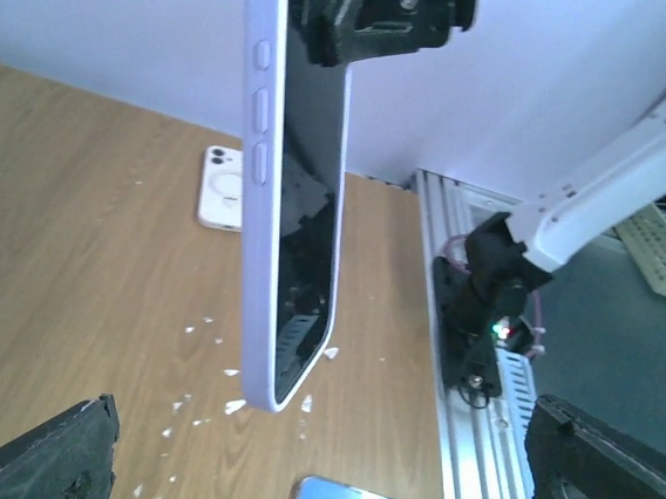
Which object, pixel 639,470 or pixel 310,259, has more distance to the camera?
pixel 310,259
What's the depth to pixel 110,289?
about 45.6 centimeters
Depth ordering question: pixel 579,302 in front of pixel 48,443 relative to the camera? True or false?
false
